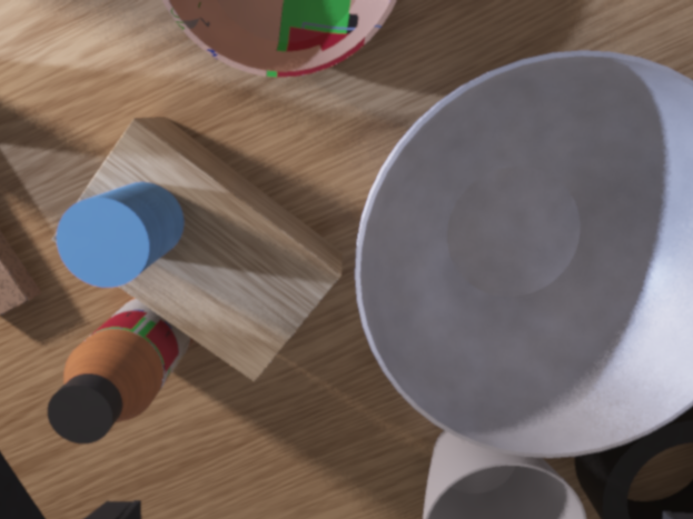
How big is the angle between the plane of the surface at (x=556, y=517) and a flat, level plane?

79°

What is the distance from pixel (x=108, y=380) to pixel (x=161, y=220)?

8.0cm

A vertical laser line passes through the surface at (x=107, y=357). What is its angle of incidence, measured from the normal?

65°

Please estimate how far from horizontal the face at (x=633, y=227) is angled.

43°

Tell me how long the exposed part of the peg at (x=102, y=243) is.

5.8cm

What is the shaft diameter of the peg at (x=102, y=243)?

4.1cm

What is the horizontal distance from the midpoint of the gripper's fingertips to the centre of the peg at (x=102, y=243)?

12.1cm

